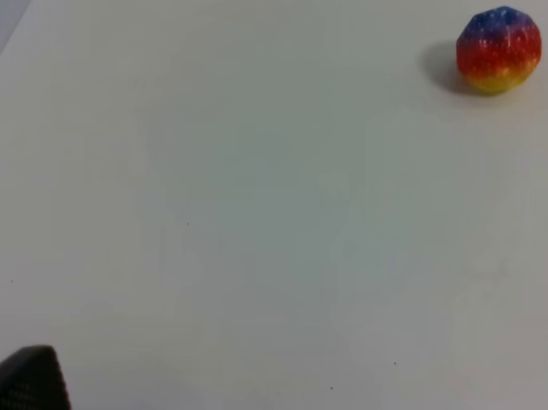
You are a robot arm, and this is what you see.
**Question:** From this photo, how wide is the ball?
Options: 0.11m | 0.30m | 0.18m | 0.07m
**Answer:** 0.07m

